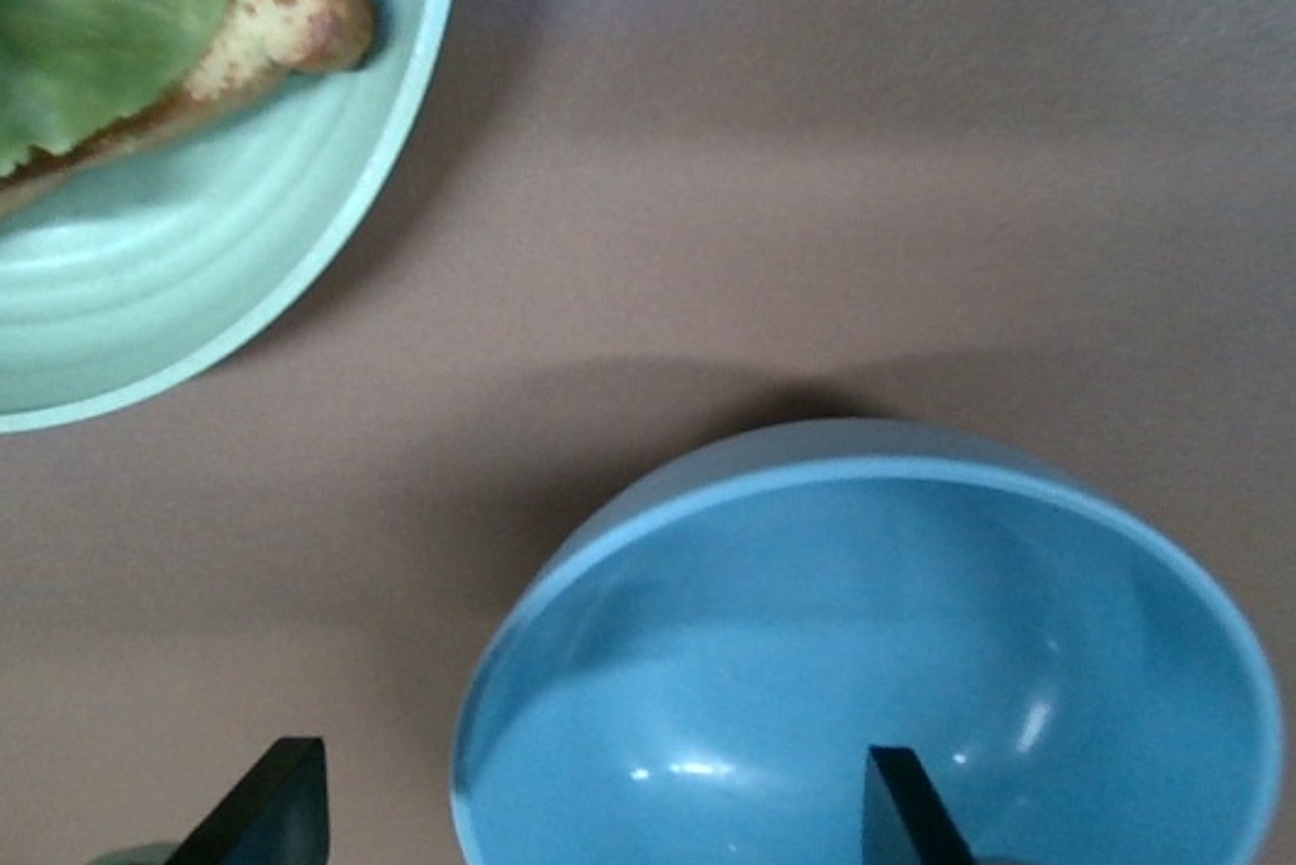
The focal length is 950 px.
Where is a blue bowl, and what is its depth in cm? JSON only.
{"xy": [819, 590], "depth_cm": 19.9}
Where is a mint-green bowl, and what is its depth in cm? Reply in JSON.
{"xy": [120, 286], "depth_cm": 17.1}
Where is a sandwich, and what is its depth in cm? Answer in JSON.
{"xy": [81, 3], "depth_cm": 12.8}
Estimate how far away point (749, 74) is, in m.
0.162
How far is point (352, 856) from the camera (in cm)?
24.3
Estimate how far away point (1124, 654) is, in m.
0.177
